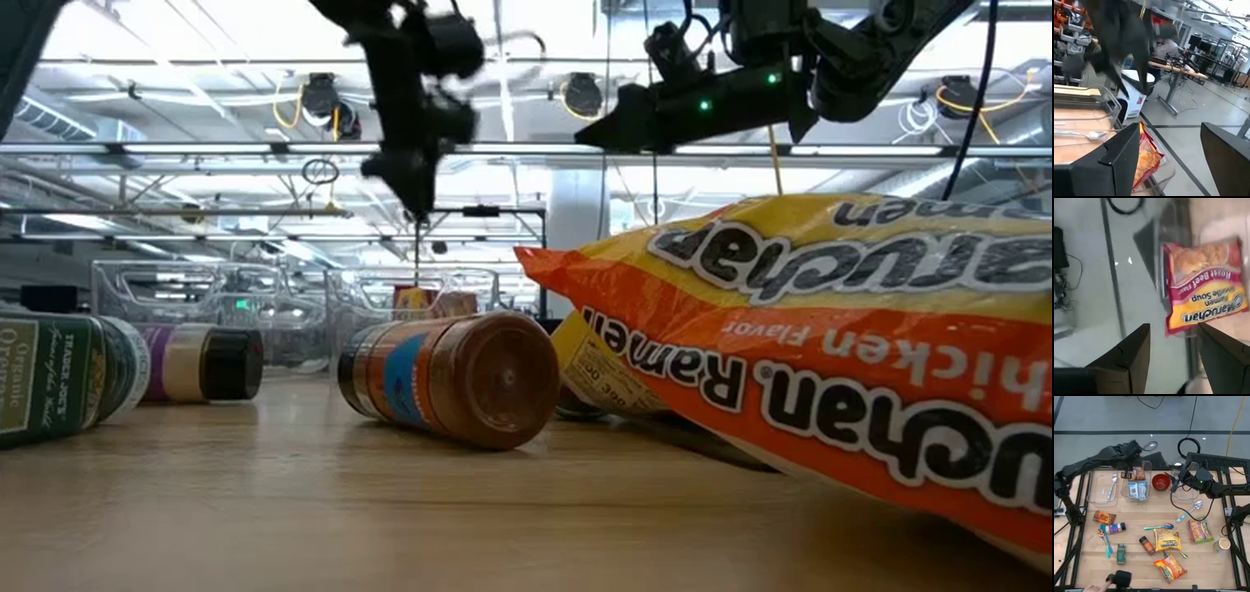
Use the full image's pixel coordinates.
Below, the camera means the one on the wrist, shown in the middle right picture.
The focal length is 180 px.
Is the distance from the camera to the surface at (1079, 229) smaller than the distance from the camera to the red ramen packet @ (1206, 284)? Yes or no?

no

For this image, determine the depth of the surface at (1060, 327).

254.3 centimeters

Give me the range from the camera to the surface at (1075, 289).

208.6 centimeters

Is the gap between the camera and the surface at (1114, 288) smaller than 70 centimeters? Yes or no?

no

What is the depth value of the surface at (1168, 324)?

20.5 centimeters

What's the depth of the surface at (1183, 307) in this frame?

20.0 centimeters

